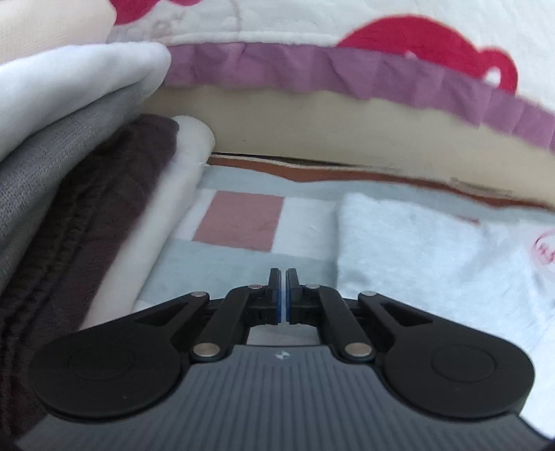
**Question:** i need the depth for the point at column 196, row 431
(in cm) A rough figure will do. Spell it out.
**Answer:** four centimetres

**Question:** i need the depth for the point at column 383, row 26
(in cm) A rough figure will do. Spell it out.
**Answer:** fourteen centimetres

**Question:** i need the depth for the point at column 294, row 149
(in cm) A rough figure will do. Spell it out.
**Answer:** twenty-four centimetres

**Question:** i need the depth for the point at column 421, row 64
(in cm) A rough figure will do. Spell it out.
**Answer:** fifteen centimetres

